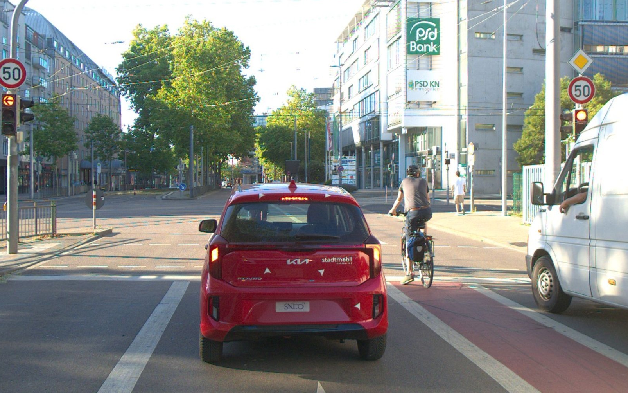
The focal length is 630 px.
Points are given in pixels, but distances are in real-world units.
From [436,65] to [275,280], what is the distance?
65.0 m

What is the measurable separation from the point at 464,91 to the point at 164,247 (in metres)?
54.7

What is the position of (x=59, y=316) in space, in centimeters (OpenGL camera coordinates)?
(-286, -129, -710)

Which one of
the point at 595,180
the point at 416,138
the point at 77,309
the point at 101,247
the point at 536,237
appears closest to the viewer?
the point at 595,180

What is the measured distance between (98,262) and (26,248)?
11.6 ft

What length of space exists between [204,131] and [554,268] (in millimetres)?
58734

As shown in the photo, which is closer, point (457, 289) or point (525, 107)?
point (457, 289)

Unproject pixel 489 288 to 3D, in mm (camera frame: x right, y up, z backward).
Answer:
(2623, -1306, -9516)

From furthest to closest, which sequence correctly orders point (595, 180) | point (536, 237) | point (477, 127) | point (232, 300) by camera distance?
point (477, 127) → point (536, 237) → point (595, 180) → point (232, 300)

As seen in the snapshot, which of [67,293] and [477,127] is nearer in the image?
[67,293]

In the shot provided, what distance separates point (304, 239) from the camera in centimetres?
511

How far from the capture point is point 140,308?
7624 millimetres

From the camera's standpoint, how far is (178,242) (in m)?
15.7

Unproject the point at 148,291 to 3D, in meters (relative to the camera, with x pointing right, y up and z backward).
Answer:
(-2.31, -1.26, -8.78)

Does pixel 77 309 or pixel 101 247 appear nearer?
pixel 77 309

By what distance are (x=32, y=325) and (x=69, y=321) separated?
38 centimetres

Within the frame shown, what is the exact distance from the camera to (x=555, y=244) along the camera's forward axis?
25.6ft

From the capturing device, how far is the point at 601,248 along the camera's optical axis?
6.79m

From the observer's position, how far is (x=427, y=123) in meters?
67.1

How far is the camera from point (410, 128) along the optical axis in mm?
73601

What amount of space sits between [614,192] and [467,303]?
2.46 meters

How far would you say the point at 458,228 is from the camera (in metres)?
20.7

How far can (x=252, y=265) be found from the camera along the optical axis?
199 inches
